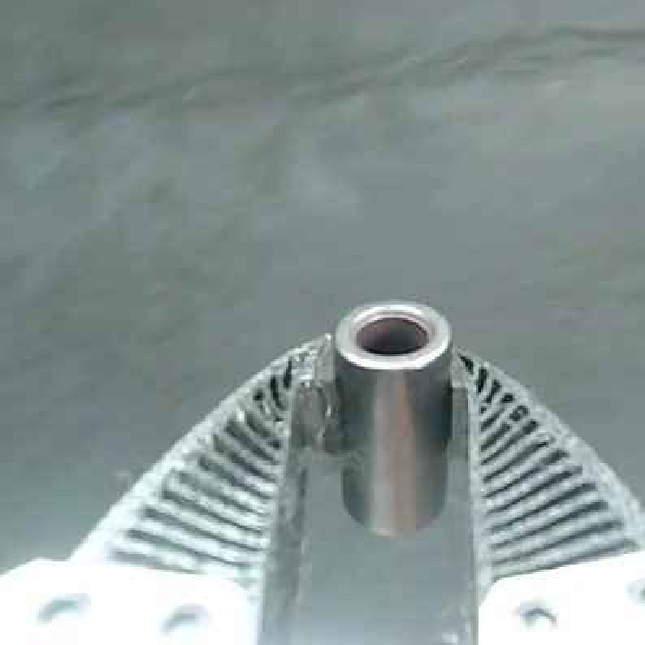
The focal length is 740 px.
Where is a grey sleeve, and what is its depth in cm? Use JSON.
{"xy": [392, 424], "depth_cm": 12.1}
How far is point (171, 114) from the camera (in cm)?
22.6
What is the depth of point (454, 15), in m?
0.26
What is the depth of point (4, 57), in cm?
22.0
